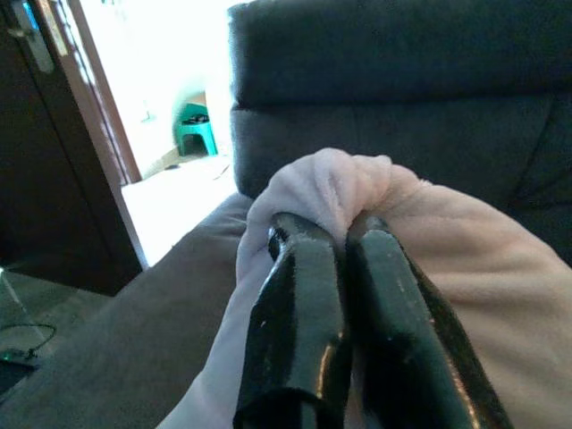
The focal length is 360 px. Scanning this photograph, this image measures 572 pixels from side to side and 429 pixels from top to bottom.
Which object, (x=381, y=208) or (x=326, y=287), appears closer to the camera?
(x=326, y=287)

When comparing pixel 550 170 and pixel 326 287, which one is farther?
pixel 550 170

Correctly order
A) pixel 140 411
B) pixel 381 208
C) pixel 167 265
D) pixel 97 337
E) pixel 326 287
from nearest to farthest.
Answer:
pixel 326 287 → pixel 381 208 → pixel 140 411 → pixel 97 337 → pixel 167 265

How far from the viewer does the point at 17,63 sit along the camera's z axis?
3.228ft

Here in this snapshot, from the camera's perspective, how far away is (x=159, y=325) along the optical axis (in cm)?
44.0

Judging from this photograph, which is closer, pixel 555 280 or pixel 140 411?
pixel 555 280

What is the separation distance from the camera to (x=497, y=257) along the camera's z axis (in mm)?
105

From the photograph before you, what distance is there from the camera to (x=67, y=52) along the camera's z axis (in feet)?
3.083

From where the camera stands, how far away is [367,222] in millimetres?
89

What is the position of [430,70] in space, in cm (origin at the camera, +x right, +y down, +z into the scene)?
(23.3, -22.1, 58.0)

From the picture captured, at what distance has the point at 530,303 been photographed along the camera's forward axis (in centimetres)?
9.5

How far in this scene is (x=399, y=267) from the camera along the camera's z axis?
66 mm

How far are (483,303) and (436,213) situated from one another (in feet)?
0.096

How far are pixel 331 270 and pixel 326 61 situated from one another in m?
0.618

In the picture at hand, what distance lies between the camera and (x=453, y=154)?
59.6 centimetres

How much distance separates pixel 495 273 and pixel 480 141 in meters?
0.563

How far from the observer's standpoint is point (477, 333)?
94 mm

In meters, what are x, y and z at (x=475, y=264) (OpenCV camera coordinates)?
(0.056, 0.017, 0.105)

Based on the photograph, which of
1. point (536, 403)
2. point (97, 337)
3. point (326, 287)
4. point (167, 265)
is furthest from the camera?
point (167, 265)

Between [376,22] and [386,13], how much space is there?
1.9cm

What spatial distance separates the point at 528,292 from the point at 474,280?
0.013 metres

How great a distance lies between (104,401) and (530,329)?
0.397 metres

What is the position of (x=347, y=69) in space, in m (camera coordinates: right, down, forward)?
(0.105, -0.236, 0.615)
